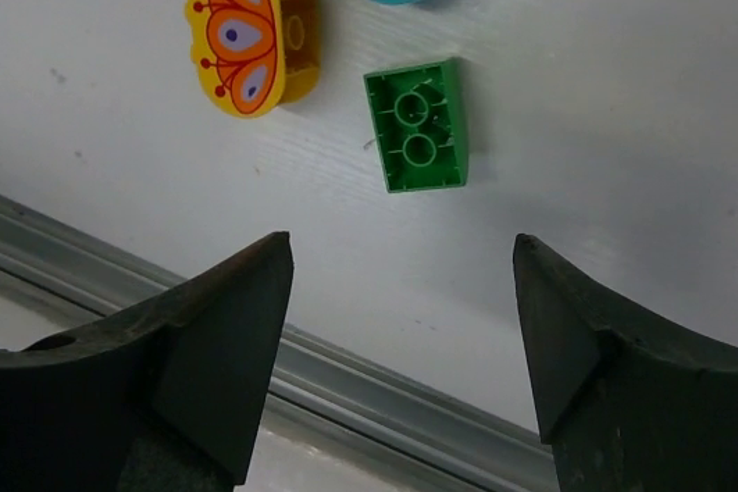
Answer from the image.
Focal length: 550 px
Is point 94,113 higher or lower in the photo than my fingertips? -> Higher
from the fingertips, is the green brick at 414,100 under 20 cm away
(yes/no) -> Yes
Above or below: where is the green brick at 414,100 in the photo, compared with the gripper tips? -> Above
